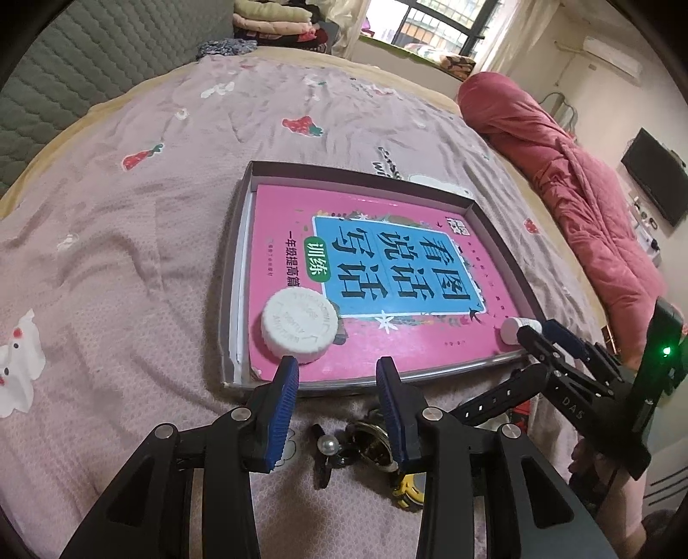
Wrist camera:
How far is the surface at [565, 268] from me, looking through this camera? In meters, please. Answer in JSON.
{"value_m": 0.410}
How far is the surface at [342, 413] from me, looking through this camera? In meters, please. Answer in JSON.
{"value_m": 0.160}
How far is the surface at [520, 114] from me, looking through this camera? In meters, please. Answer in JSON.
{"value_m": 0.613}
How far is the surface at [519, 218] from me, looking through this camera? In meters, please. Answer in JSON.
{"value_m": 0.440}
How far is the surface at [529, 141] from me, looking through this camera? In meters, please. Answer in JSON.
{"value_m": 0.669}
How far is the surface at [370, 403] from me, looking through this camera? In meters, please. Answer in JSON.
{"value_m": 0.166}
